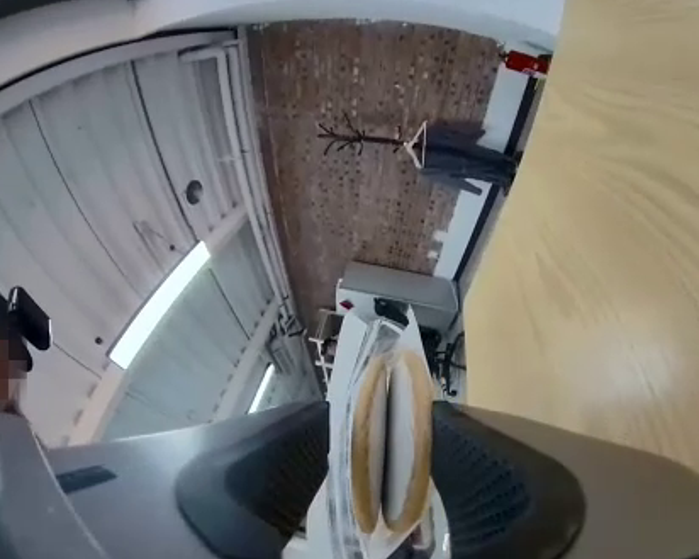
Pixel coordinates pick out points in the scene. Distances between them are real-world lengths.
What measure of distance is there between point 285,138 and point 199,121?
0.95 metres

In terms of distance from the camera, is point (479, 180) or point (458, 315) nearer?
point (479, 180)

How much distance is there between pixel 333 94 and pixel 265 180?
1.39 metres

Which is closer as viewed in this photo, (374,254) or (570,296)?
(570,296)

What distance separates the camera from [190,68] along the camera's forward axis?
6.214 feet

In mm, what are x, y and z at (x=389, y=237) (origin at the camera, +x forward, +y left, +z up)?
(3325, -524, 564)

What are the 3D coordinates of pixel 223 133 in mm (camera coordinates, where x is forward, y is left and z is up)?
(2668, 1523, 1710)

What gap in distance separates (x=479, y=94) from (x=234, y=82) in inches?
90.29

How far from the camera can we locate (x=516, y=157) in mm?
1913

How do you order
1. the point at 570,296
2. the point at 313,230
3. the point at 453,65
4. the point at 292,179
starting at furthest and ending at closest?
the point at 313,230 → the point at 292,179 → the point at 453,65 → the point at 570,296

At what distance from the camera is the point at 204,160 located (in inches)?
99.70

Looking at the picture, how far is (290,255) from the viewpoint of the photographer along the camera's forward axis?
13.372 ft

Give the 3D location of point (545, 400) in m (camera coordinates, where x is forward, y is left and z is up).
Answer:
(0.195, -0.189, -0.120)

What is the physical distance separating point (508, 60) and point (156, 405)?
4457mm

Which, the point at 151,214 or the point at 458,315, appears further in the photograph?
the point at 458,315

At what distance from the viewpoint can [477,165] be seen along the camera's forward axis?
2.06 m

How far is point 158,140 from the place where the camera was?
6.175 ft

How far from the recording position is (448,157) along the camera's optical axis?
82.41 inches

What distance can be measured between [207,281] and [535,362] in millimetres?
3444

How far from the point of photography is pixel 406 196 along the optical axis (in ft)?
9.31

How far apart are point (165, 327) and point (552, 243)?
3167 millimetres

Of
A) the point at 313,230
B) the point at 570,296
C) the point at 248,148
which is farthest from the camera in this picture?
the point at 313,230

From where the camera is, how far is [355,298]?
338.2 centimetres
